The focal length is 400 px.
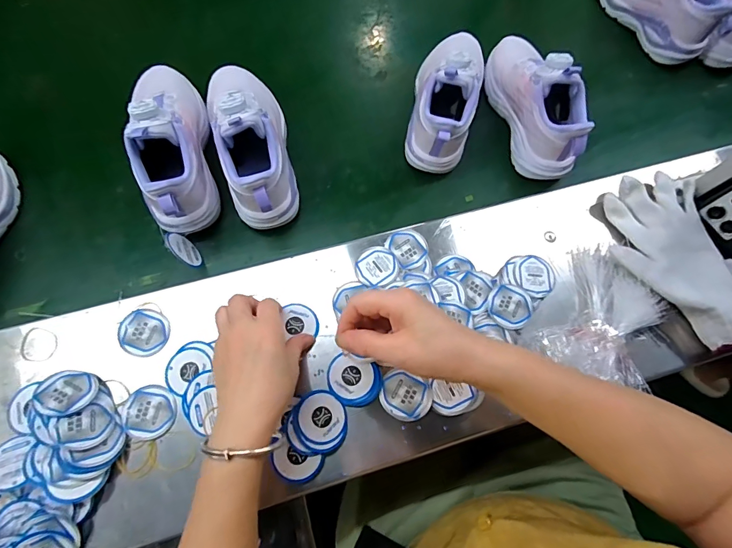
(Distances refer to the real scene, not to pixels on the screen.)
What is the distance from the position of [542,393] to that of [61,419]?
41.1cm

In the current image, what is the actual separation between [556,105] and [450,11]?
0.25 meters

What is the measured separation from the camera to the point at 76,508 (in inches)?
13.97

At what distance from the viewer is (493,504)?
0.44 metres

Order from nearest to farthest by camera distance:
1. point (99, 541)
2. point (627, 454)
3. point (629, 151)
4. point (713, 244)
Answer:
point (627, 454), point (99, 541), point (713, 244), point (629, 151)

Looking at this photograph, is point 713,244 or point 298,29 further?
point 298,29

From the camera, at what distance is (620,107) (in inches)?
23.10

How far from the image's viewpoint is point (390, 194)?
50.7 cm

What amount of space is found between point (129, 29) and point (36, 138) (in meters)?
0.21

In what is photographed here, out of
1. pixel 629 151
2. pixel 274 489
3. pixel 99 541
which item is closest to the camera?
pixel 99 541

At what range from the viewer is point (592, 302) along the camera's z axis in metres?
0.43

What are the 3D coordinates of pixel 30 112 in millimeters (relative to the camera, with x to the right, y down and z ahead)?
(-442, -213, 528)

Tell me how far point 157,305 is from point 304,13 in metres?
0.48

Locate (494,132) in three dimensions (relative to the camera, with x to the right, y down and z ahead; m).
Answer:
(0.173, -0.190, 0.539)

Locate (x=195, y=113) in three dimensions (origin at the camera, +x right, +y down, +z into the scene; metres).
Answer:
(-0.203, -0.192, 0.478)

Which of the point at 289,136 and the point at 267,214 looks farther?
the point at 289,136

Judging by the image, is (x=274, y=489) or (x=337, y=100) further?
(x=337, y=100)

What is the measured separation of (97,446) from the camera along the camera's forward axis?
0.36 m

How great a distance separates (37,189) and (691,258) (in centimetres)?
77.4

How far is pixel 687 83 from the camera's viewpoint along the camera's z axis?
23.47 inches

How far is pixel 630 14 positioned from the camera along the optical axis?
59.9 cm

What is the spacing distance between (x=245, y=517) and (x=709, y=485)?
32.8 cm

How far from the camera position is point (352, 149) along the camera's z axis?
20.35 inches
